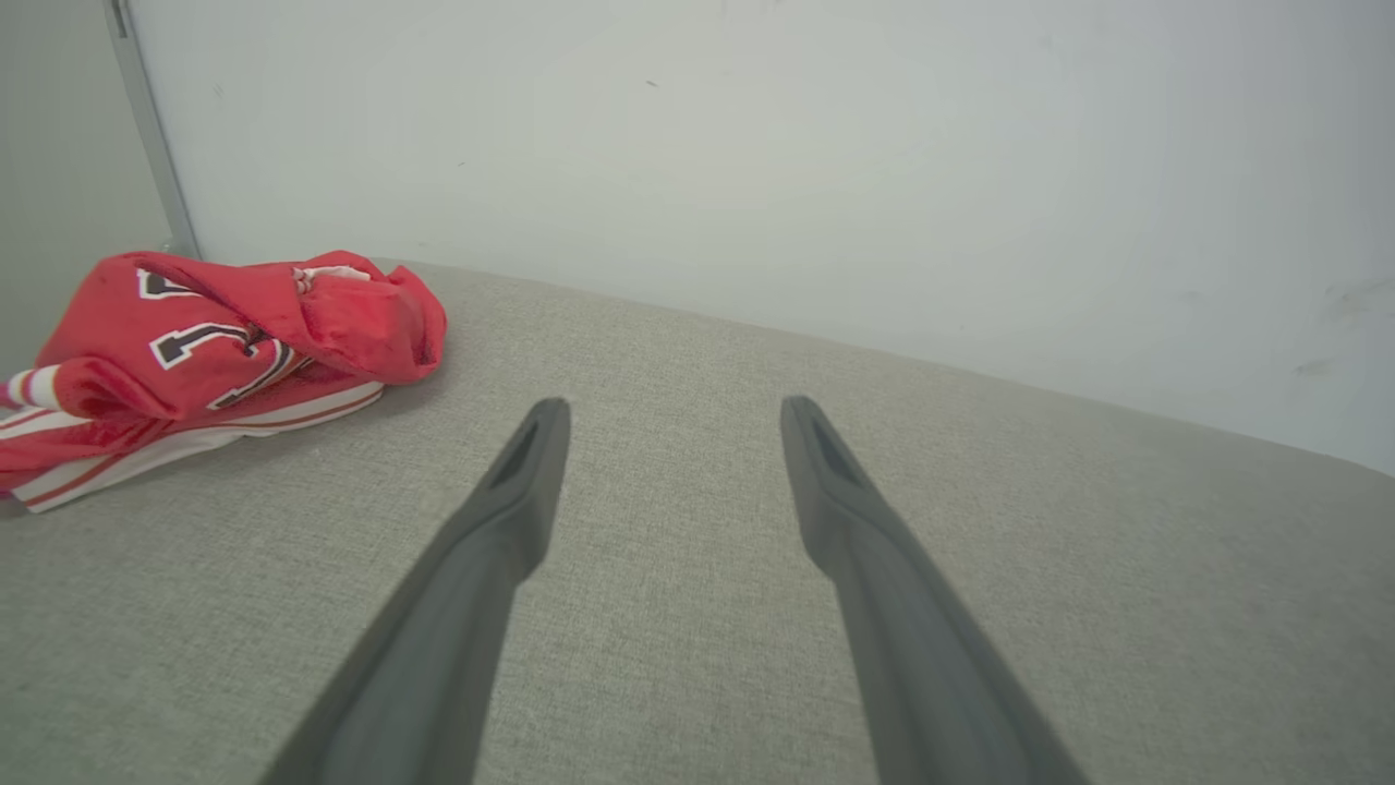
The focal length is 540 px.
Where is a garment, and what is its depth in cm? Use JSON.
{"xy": [219, 349], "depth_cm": 21.3}
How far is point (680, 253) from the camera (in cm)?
63.8
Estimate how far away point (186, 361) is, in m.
0.21
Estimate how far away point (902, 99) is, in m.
0.52
